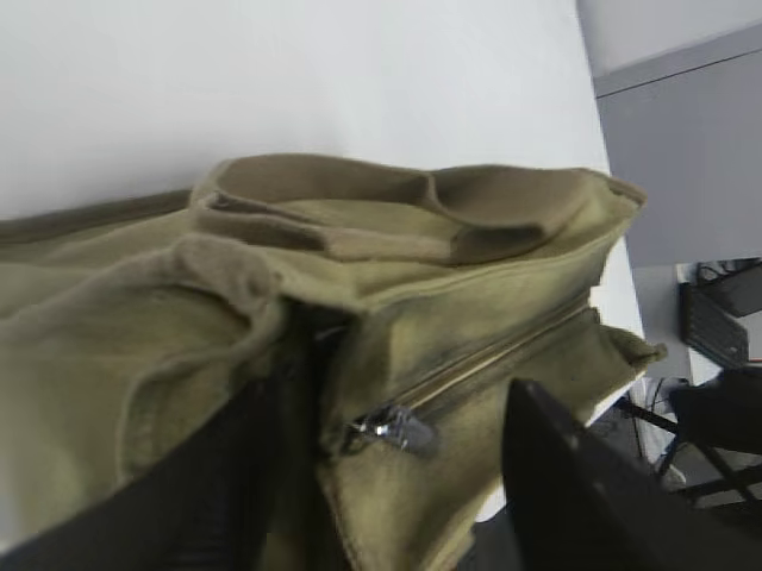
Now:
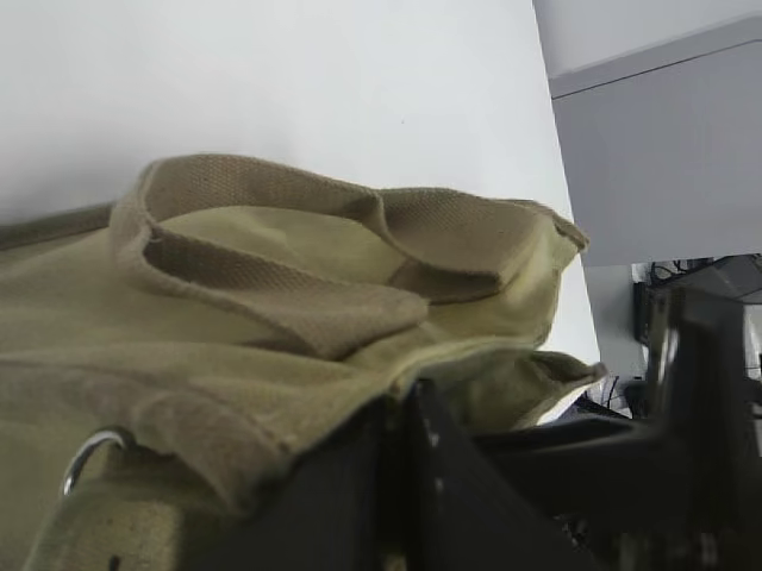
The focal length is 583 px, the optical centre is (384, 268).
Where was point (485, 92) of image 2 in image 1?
[534, 87]
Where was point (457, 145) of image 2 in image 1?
[508, 138]
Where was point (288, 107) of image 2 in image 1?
[355, 96]
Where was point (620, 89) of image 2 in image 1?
[666, 87]
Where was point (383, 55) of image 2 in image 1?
[440, 49]
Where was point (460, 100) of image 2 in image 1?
[510, 94]
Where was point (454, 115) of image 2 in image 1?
[505, 109]
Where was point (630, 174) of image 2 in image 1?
[676, 171]
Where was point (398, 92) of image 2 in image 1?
[453, 84]
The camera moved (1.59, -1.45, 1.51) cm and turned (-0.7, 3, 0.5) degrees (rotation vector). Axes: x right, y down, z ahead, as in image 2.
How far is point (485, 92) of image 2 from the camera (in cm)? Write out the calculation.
In image 1: (534, 87)
Lens distortion: small
Without the rotation = (534, 87) rotated by (0.7, -3, -0.5) degrees = (501, 80)
Disparity in x = 501 − 485 = 16 px
Pixels from centre = 501 − 384 = 117 px
Depth = (focal length × move right − pixels from centre × move ahead) / disparity = (583 × 1.59 − 117 × 1.51) / 16 = (926.97 − 176.67) / 16 = 750.3 / 16 = 46.9 cm
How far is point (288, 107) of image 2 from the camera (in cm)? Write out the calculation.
In image 1: (355, 96)
Lens distortion: small
Without the rotation = (355, 96) rotated by (0.7, -3, -0.5) degrees = (323, 88)
Disparity in x = 323 − 288 = 35 px
Pixels from centre = 323 − 384 = -61 px
Depth = (focal length × move right − pixels from centre × move ahead) / disparity = (583 × 1.59 − (-61) × 1.51) / 35 = (926.97 − (-92.11)) / 35 = 1019.08 / 35 = 29.1 cm
